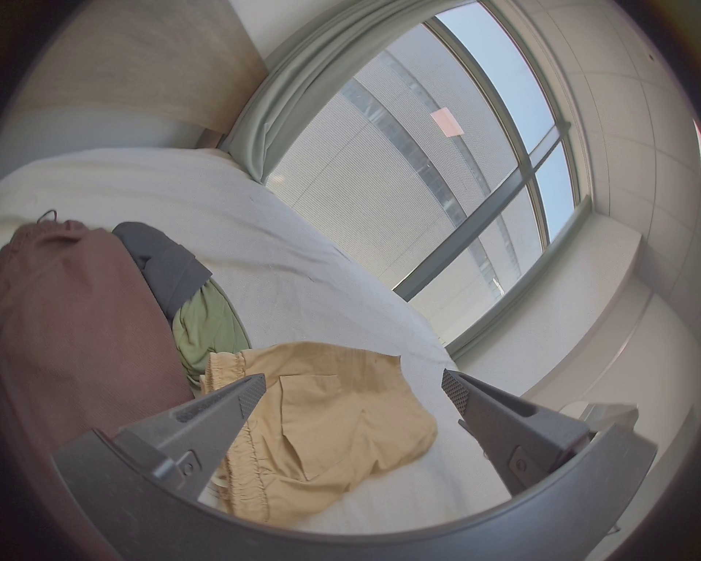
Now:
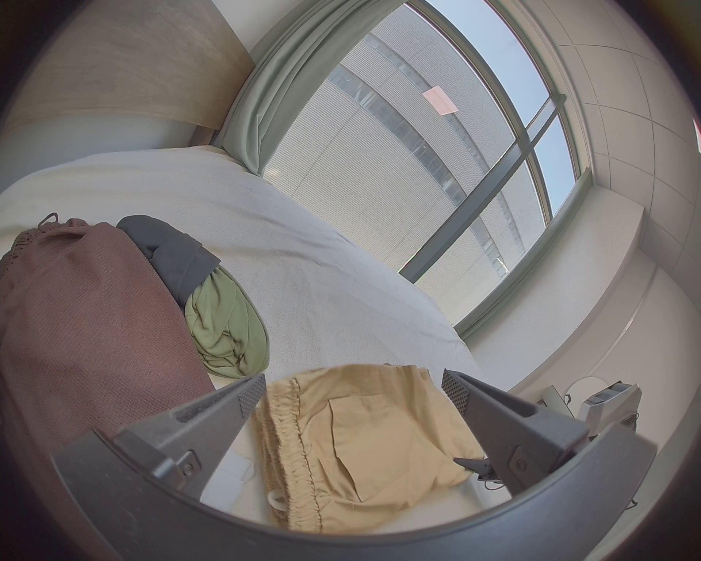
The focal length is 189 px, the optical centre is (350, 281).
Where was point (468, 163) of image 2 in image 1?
[471, 184]
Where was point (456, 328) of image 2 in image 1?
[447, 348]
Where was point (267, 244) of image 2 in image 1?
[262, 257]
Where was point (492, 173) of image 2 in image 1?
[493, 196]
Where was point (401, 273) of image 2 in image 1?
[395, 290]
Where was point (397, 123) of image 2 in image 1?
[403, 141]
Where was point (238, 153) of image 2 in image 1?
[244, 159]
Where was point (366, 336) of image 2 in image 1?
hidden
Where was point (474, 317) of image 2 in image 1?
[467, 337]
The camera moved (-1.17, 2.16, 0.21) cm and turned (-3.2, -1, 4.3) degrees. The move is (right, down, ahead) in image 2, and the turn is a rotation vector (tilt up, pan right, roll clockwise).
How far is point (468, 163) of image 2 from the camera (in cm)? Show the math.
Same point in image 1: (471, 184)
Lens distortion: too large to triangulate
Estimated depth ≈ 115.1 cm
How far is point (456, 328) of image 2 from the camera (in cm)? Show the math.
Same point in image 1: (447, 348)
Lens distortion: too large to triangulate
Estimated depth ≈ 185.7 cm
